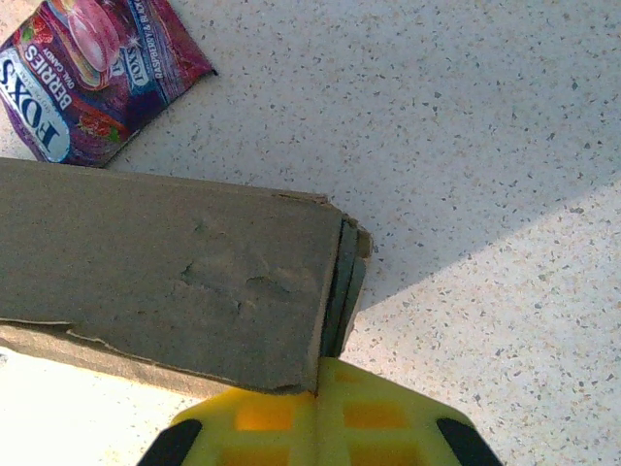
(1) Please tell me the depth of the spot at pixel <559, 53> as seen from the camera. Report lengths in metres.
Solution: 0.225 m.
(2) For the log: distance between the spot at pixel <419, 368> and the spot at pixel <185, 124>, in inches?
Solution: 9.3 in.
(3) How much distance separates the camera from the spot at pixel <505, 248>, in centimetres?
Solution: 23.2 cm.
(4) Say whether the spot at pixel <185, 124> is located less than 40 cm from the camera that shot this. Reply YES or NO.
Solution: YES.
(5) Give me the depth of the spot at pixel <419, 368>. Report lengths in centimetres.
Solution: 24.3 cm.
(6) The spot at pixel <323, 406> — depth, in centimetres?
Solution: 6.7 cm.
